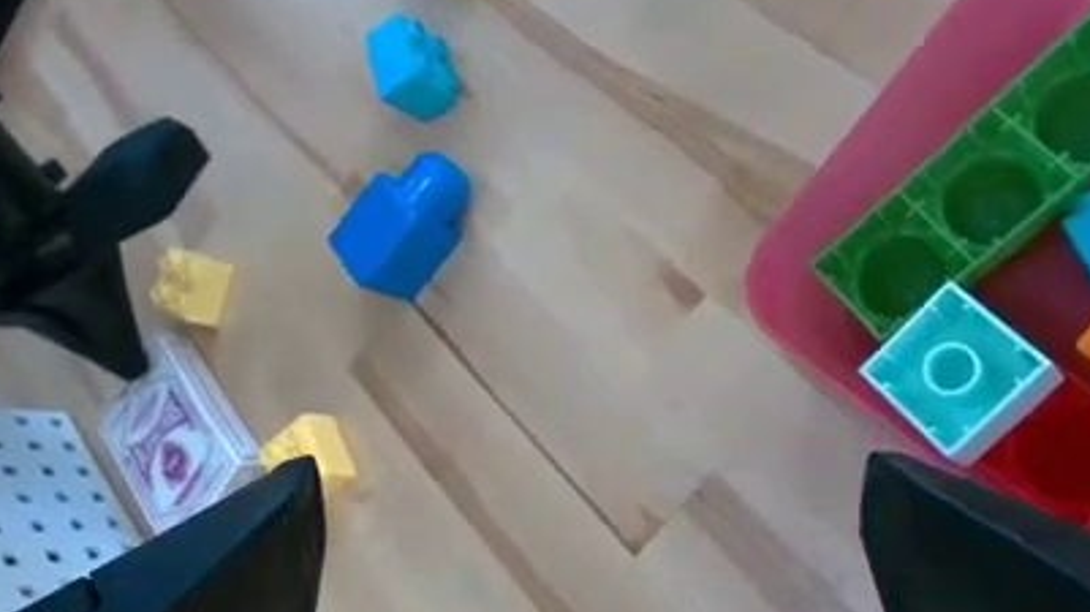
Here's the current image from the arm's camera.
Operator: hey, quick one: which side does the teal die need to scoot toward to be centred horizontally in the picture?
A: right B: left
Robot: B: left
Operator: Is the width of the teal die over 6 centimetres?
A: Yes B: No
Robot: B: No
